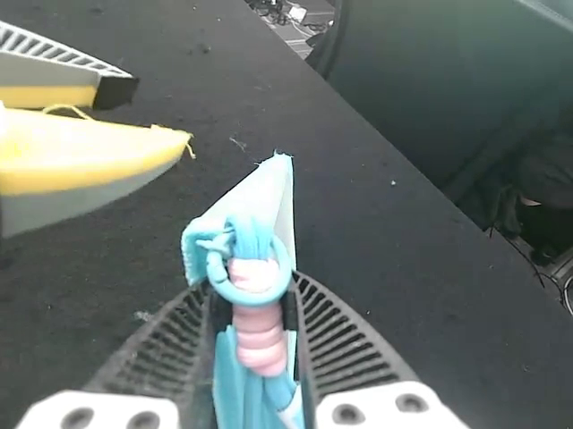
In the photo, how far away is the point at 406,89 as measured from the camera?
688 mm

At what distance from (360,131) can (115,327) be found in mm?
326

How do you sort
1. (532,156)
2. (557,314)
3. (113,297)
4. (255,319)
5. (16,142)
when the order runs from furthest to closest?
(532,156)
(557,314)
(113,297)
(255,319)
(16,142)

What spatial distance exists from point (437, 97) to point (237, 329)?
2.114ft

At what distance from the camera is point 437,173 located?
2.396ft

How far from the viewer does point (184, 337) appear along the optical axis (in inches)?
3.70

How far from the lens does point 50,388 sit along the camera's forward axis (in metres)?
0.250

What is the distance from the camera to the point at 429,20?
612 mm

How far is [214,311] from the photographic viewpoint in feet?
0.366

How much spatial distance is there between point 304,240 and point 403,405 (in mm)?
283

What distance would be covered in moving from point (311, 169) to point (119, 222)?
0.188 meters

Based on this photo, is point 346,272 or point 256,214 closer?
point 256,214

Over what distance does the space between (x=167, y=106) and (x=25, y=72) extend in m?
0.285

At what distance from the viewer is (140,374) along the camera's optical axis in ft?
0.268

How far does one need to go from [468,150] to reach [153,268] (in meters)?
0.572

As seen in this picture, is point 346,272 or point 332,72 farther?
point 332,72

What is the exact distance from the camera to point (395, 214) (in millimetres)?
405

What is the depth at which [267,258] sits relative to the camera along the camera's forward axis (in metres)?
0.122

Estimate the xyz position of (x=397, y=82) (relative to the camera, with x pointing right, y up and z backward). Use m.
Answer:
(0.196, 0.218, -0.693)

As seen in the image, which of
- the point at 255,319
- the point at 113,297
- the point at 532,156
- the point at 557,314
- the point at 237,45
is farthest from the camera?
the point at 532,156

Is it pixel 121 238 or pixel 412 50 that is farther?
pixel 412 50

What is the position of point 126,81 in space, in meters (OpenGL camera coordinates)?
(-0.062, 0.051, -0.162)

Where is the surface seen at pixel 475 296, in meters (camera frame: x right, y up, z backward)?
(0.177, -0.078, -0.371)
